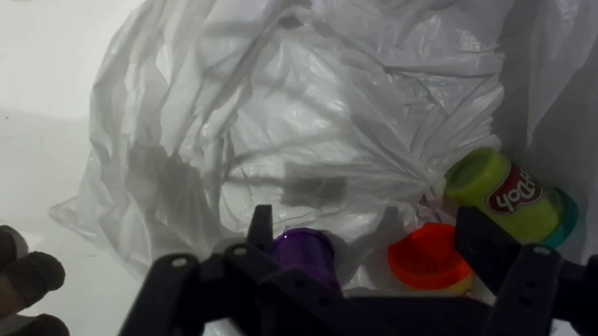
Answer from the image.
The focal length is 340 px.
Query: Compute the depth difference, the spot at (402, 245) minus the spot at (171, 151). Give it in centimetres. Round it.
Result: 4cm.
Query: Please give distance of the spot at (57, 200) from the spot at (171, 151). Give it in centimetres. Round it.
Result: 10cm.
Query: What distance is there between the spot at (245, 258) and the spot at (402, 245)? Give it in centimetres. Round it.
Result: 15cm.
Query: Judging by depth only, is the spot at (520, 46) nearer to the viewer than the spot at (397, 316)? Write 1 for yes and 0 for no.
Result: 0
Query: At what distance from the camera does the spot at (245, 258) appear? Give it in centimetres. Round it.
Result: 11cm.
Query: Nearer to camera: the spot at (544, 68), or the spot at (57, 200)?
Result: The spot at (544, 68).
